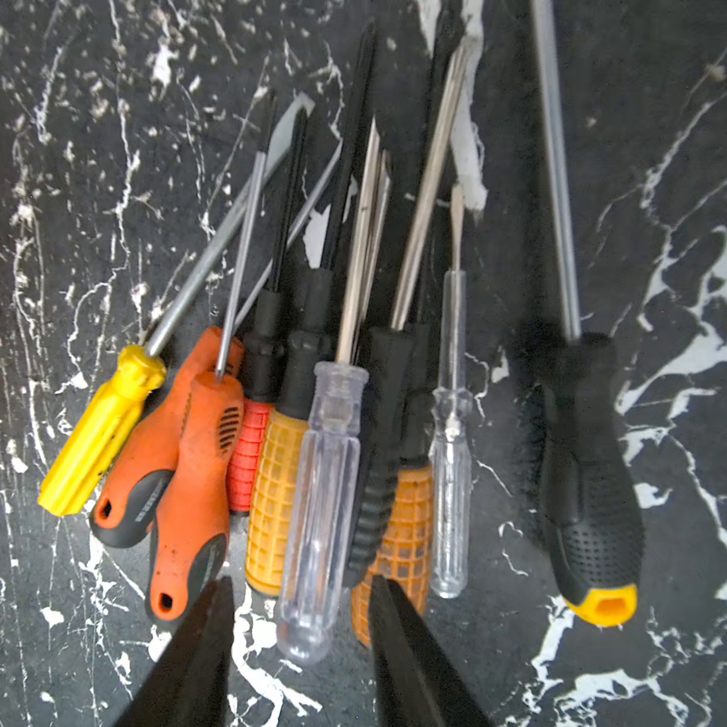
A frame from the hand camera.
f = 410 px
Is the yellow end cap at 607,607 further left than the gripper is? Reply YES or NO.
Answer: NO
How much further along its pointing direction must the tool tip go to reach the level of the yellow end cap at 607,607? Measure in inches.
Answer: around 0.8 inches
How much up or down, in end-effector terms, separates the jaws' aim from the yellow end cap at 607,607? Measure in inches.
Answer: 1.2 inches down
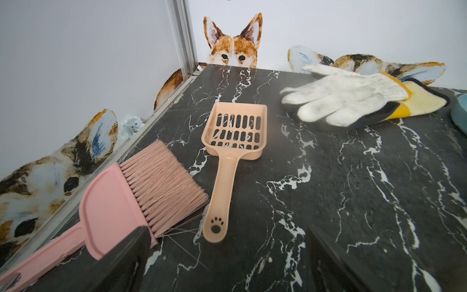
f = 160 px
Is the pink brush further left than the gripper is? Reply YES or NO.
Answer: YES
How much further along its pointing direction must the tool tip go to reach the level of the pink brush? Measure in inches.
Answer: around 3.2 inches
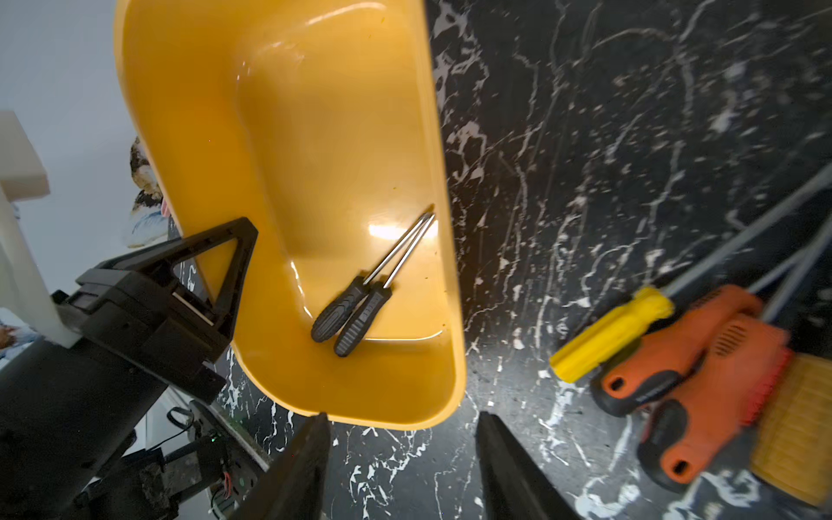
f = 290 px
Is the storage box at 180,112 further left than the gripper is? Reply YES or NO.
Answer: YES
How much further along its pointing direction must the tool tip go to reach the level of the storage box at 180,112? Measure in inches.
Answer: around 5.2 inches
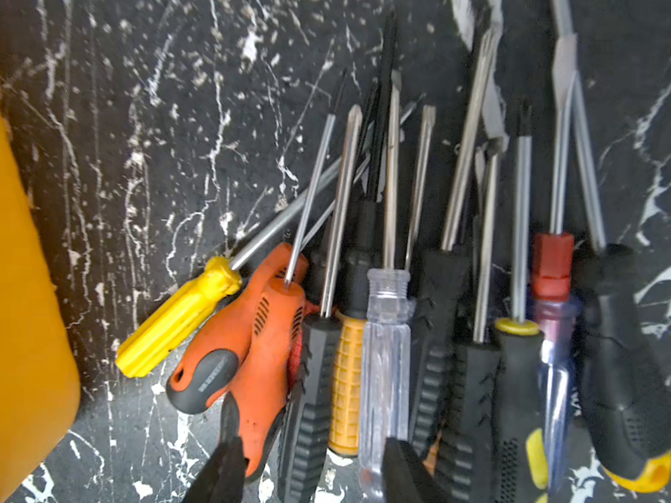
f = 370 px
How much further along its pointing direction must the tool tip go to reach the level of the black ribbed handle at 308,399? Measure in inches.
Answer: around 1.5 inches
